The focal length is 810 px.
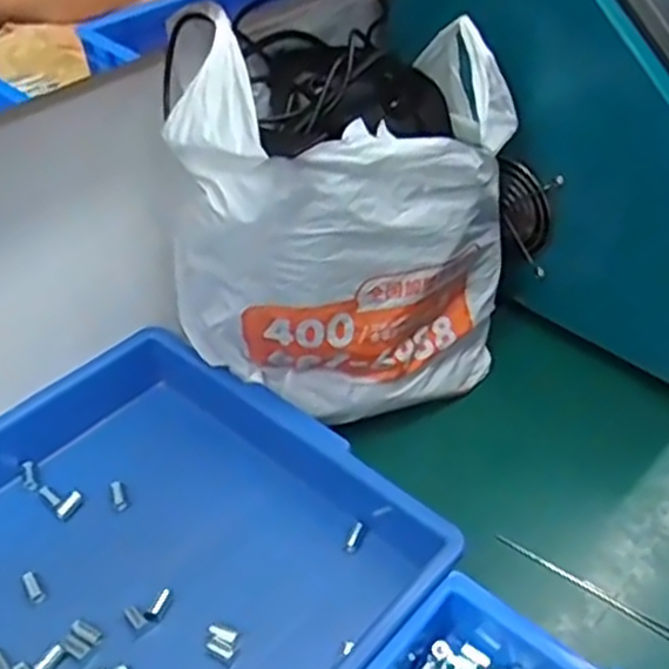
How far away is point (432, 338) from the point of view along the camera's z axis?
22.02 inches

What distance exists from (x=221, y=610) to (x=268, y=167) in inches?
9.85

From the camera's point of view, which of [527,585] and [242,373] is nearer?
[527,585]

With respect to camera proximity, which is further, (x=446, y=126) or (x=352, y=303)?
(x=446, y=126)

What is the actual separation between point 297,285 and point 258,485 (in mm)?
143

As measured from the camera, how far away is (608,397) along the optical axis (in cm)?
60.6

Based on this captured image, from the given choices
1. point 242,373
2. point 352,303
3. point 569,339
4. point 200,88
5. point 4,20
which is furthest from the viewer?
point 4,20

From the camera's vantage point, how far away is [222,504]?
1.726 feet

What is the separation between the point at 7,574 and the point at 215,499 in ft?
0.42

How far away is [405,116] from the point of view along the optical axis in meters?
0.59

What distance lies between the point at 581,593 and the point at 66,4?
0.94m

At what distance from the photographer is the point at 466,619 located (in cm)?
44.7

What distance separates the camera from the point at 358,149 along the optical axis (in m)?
0.46

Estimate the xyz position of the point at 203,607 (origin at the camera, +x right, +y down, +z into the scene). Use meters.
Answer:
(-0.075, 0.158, 0.465)

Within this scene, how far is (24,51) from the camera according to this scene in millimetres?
1006

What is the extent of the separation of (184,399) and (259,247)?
172 mm

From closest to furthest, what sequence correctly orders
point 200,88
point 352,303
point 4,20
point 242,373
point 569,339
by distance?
point 200,88, point 352,303, point 242,373, point 569,339, point 4,20

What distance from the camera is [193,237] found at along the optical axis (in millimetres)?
478

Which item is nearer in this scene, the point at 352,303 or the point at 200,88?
the point at 200,88

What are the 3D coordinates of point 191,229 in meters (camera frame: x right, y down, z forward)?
(-0.080, -0.059, 0.477)

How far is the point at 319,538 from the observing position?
501 mm

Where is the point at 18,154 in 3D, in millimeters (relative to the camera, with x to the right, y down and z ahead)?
(-277, -157, 754)

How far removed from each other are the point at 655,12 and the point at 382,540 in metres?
0.36
